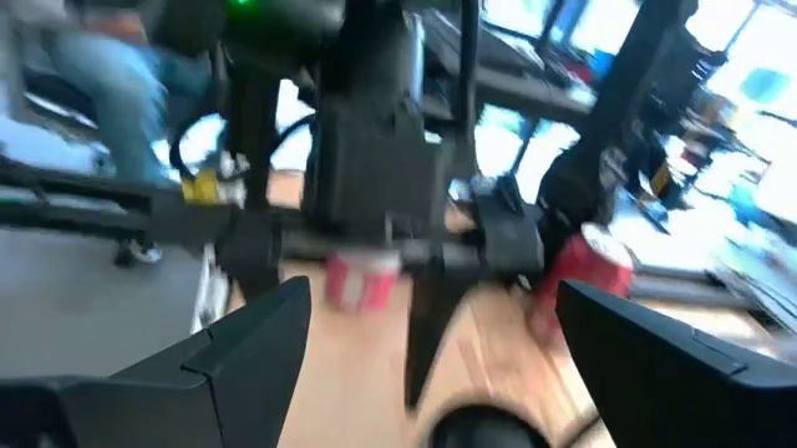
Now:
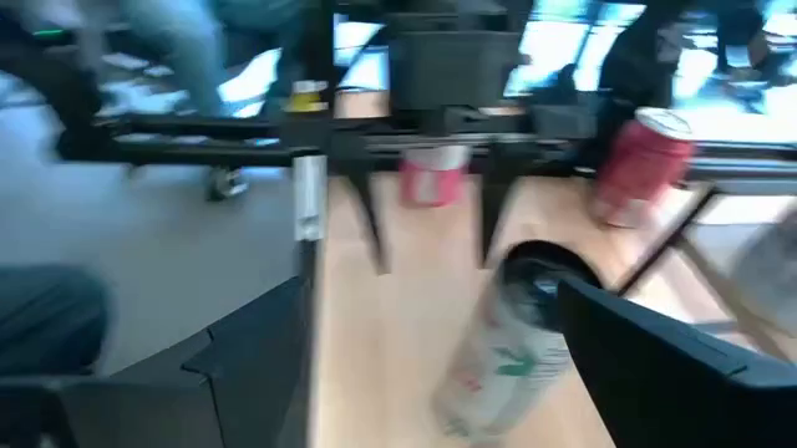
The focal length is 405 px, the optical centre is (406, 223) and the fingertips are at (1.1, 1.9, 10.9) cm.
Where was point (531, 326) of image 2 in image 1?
out of view
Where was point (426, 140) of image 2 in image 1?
[354, 246]
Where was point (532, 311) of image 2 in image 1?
out of view
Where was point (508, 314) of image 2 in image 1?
out of view
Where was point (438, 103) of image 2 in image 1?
[369, 211]
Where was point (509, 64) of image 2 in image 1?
[455, 172]
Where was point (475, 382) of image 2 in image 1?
out of view
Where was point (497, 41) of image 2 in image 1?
[445, 148]
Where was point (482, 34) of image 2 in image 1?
[429, 139]
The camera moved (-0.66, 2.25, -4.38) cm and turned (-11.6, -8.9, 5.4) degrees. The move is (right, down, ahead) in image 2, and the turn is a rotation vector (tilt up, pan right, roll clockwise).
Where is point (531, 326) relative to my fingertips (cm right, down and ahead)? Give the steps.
Same point in image 1: out of view, so can't triangulate
Estimated depth: about 17.5 cm
Right of the camera = (x - centre x) * depth / focal length = (531 - 406) * 17.5 / 405 = 5.4 cm
Down from the camera = (y - centre y) * depth / focal length = (326 - 223) * 17.5 / 405 = 4.5 cm
Offset = (right, down, depth) - fingertips = (5.4, 4.5, 17.5) - (1.1, 1.9, 10.9) = (4.3, 2.6, 6.6) cm
Between the fingers? no
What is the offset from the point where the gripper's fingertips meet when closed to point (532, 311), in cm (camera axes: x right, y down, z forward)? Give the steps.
Same point in image 1: out of view, so can't triangulate
Estimated depth: about 17.5 cm
Right of the camera = (x - centre x) * depth / focal length = (532 - 406) * 17.5 / 405 = 5.4 cm
Down from the camera = (y - centre y) * depth / focal length = (311 - 223) * 17.5 / 405 = 3.8 cm
Offset = (right, down, depth) - fingertips = (5.4, 3.8, 17.5) - (1.1, 1.9, 10.9) = (4.3, 1.9, 6.6) cm
Between the fingers? no
